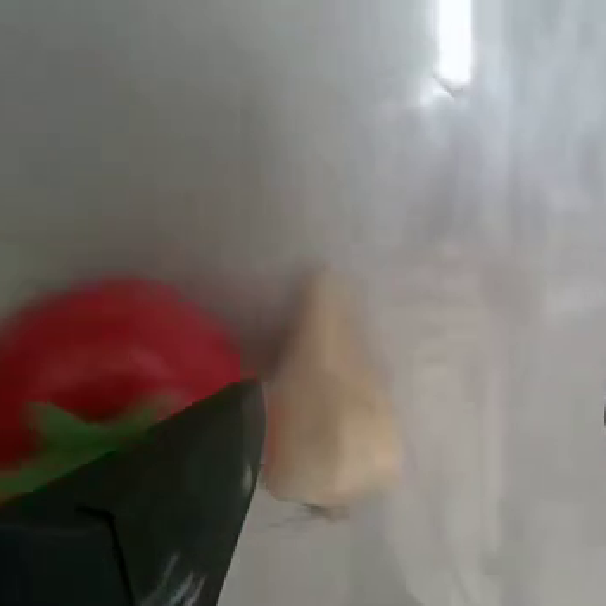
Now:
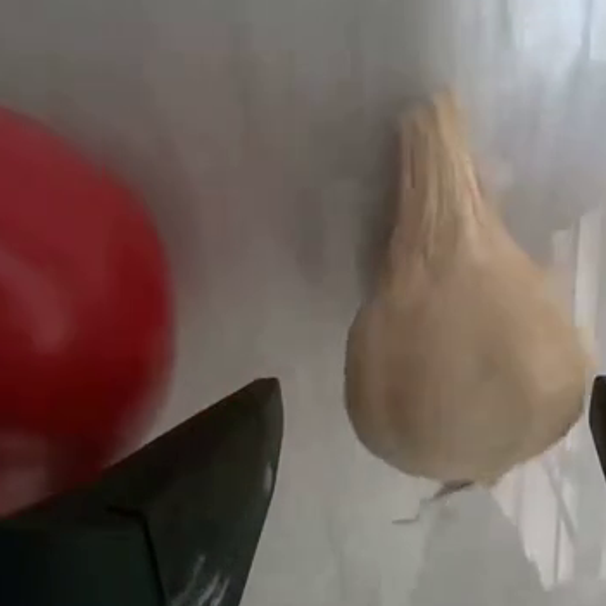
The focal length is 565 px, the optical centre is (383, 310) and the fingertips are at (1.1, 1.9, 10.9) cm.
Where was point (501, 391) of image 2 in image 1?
[323, 447]
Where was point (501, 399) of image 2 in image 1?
[322, 452]
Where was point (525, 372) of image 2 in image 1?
[336, 436]
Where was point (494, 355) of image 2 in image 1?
[322, 424]
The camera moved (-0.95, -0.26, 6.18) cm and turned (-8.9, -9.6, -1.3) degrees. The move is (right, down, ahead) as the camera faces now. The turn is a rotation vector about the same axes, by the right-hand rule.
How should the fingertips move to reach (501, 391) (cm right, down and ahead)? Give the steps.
Same point in image 1: (323, 447)
Lens distortion: small
With the camera's turn undone = (323, 447) rotated by (8.9, 9.6, 1.3) degrees = (416, 356)
Disparity in x = 416 − 501 = -85 px
Pixels from centre = 416 − 383 = 33 px
Depth = (focal length × move right − pixels from centre × move ahead) ÷ disparity = (565 × (-0.95) − 33 × 6.18) ÷ (-85) = (-536.75 − 203.94) ÷ (-85) = -740.69 ÷ (-85) = 8.7 cm
Right of the camera = (x − centre x) × depth ÷ focal length = (501 − 383) × 8.7 ÷ 565 = 1.8 cm
Down from the camera = (y − centre y) × depth ÷ focal length = (391 − 310) × 8.7 ÷ 565 = 1.2 cm
From the fingertips = (right, down, depth) − fingertips = (1.8, 1.2, 8.7) − (1.1, 1.9, 10.9) = (0.7, -0.7, -2.2) cm
Between the fingers? maybe
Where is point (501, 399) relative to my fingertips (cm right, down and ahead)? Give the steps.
Same point in image 1: (322, 452)
Lens distortion: small
With the camera's turn undone = (322, 452) rotated by (8.9, 9.6, 1.3) degrees = (415, 361)
Disparity in x = 415 − 501 = -86 px
Pixels from centre = 415 − 383 = 32 px
Depth = (focal length × move right − pixels from centre × move ahead) ÷ disparity = (565 × (-0.95) − 32 × 6.18) ÷ (-86) = (-536.75 − 197.76) ÷ (-86) = -734.51 ÷ (-86) = 8.5 cm
Right of the camera = (x − centre x) × depth ÷ focal length = (501 − 383) × 8.5 ÷ 565 = 1.8 cm
Down from the camera = (y − centre y) × depth ÷ focal length = (399 − 310) × 8.5 ÷ 565 = 1.3 cm
From the fingertips = (right, down, depth) − fingertips = (1.8, 1.3, 8.5) − (1.1, 1.9, 10.9) = (0.7, -0.6, -2.4) cm
Between the fingers? maybe
